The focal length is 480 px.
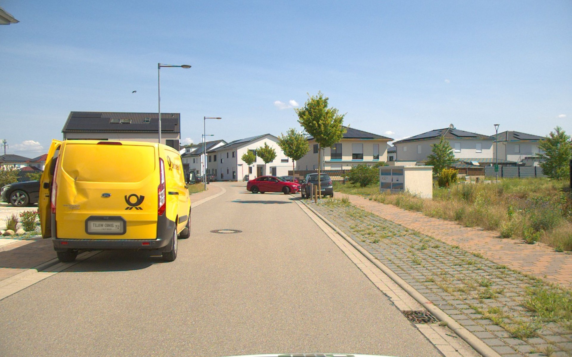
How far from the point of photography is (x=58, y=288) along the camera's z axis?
6.49m

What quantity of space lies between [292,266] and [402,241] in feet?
11.5

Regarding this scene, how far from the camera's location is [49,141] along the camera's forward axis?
297 inches

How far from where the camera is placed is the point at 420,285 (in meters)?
6.78

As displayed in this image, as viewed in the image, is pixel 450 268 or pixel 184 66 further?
pixel 184 66

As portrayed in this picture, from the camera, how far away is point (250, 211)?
19.1m

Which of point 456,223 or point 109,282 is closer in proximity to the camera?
point 109,282

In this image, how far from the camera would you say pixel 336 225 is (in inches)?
556

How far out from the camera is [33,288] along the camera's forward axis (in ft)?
21.3

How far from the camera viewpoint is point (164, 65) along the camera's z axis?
23277mm

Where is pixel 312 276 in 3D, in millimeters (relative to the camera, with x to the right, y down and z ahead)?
(340, 1469, 7362)

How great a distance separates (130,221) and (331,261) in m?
3.48

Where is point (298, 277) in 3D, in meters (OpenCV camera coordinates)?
(0.12, 1.48, 7.29)

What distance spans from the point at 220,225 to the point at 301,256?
17.9 ft

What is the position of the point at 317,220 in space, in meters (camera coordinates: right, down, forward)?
(0.89, 1.43, 15.95)

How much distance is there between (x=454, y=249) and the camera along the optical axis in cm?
942

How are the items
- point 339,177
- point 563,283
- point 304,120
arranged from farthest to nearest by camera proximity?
point 339,177 > point 304,120 > point 563,283

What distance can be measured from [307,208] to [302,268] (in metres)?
14.0

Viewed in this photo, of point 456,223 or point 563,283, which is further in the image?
point 456,223

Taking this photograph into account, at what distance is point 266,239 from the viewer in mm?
11233

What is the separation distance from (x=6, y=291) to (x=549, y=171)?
1677 inches

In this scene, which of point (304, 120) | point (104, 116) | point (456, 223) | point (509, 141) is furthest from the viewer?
point (509, 141)

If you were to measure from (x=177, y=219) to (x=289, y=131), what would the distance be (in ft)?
118
